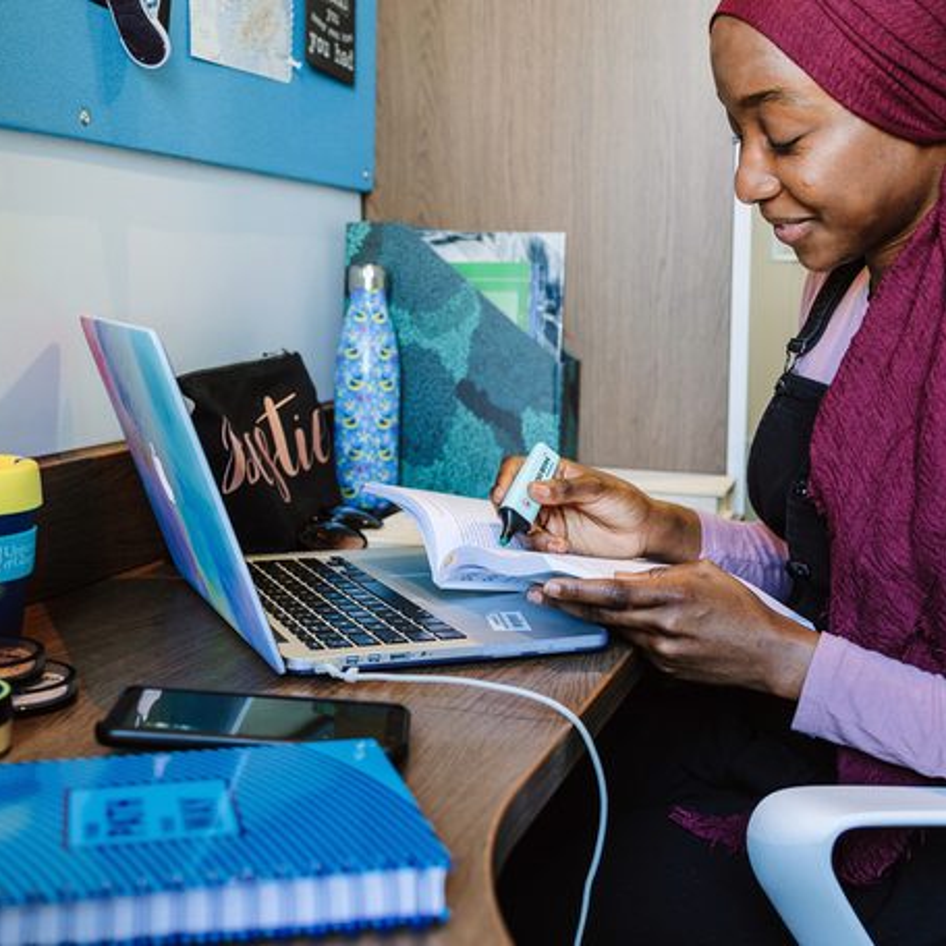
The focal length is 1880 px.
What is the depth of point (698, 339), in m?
1.71
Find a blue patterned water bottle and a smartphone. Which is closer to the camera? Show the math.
Blue patterned water bottle: at (368, 388), depth ≈ 153.9 cm
Smartphone: at (247, 720), depth ≈ 85.2 cm
Compare the depths: 85.2 < 153.9
Closer: smartphone
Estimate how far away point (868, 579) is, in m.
1.05
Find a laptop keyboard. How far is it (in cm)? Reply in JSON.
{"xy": [341, 606], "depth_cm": 108.3}
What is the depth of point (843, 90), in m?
1.05
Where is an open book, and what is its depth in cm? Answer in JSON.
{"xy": [480, 548], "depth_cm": 107.9}
